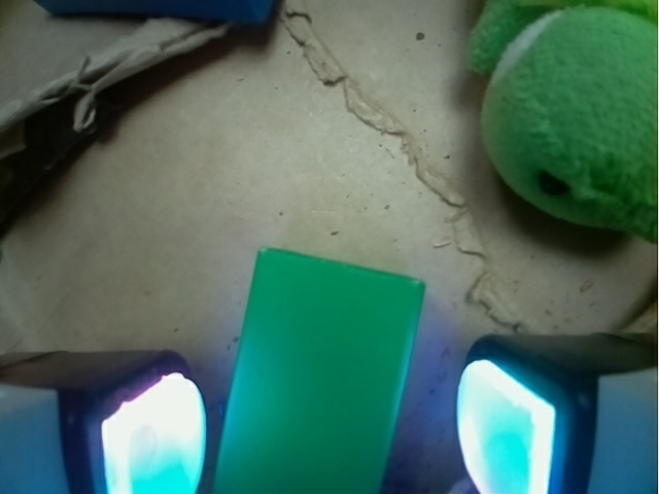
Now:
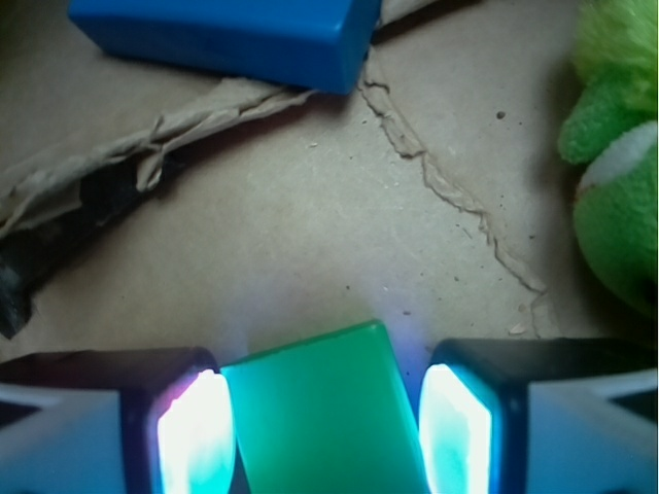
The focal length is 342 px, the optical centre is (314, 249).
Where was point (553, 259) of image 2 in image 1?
moved
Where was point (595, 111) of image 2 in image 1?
on the gripper
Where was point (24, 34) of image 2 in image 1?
out of view
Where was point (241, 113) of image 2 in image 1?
moved
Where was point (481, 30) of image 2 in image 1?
out of view
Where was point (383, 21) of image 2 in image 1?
out of view
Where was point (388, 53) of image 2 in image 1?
out of view
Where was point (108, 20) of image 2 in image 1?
out of view
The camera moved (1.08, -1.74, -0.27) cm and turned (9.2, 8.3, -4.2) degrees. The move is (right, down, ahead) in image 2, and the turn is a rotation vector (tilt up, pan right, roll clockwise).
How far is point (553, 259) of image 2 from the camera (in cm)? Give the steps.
Same point in image 1: it moved, so can't triangulate
Estimated depth ≈ 6.6 cm
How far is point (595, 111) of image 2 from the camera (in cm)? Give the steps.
Same point in image 1: it moves with the camera, so can't triangulate
Estimated depth ≈ 5.1 cm
